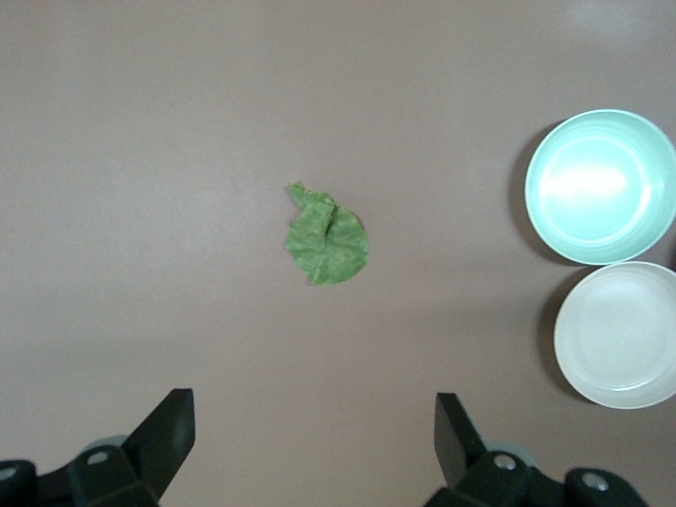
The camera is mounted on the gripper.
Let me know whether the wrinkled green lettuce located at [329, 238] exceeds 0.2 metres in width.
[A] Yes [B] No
B

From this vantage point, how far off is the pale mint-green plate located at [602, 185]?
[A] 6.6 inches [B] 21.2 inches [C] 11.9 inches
B

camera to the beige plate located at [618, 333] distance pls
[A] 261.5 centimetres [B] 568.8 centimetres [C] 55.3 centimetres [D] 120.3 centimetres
C

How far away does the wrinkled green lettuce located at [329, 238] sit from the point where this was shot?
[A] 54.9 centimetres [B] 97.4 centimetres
A

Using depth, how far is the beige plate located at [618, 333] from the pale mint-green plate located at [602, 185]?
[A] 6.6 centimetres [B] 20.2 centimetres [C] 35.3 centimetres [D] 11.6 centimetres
B

